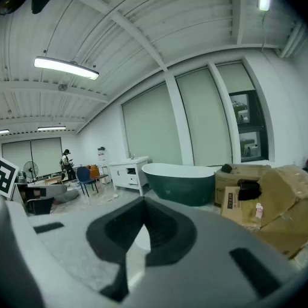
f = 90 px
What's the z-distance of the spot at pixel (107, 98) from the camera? Around 228 cm.
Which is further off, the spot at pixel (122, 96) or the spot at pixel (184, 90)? The spot at pixel (122, 96).
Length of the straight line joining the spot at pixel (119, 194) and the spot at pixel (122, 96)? Around 273 cm.
